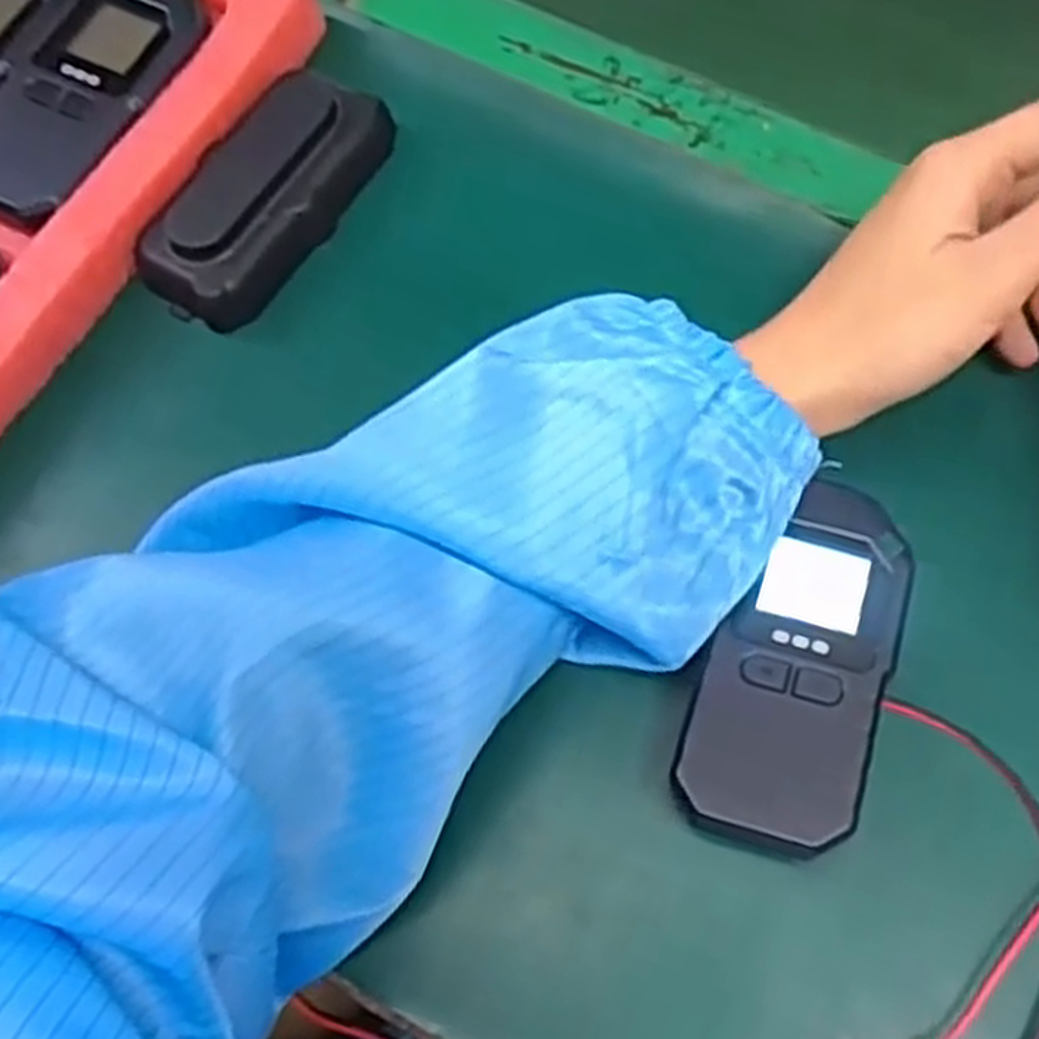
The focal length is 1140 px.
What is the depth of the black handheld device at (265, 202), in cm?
43.0
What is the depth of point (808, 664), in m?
0.335
